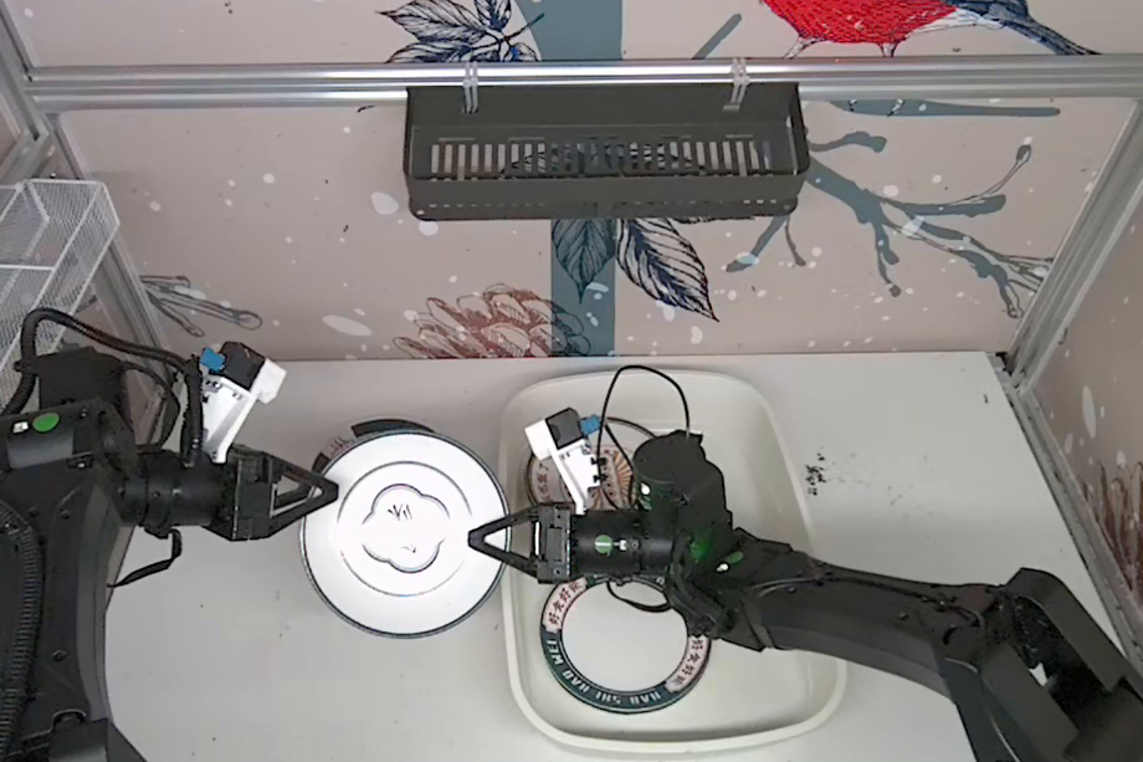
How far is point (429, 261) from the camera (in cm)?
115.1
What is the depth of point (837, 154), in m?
1.039
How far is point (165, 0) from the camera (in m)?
0.901
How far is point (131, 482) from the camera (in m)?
0.615
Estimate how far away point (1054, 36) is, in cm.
93.9
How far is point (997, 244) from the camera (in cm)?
113.8
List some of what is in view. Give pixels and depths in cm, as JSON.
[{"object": "black hanging wire basket", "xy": [470, 158], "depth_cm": 95.5}, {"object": "horizontal aluminium frame bar", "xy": [54, 83], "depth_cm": 94.1}]
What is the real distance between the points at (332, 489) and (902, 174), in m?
0.763
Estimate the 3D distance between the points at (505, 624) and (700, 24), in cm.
64.6
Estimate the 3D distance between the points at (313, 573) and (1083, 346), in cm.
101.4
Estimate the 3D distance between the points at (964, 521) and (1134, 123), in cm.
47.3
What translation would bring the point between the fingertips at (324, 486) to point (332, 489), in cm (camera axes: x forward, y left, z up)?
-1.8, -1.1, -0.1
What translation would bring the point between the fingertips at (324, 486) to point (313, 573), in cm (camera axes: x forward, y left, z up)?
-0.2, 0.9, -7.4
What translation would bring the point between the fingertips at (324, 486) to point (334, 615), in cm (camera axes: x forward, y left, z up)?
-0.2, -0.9, -11.0
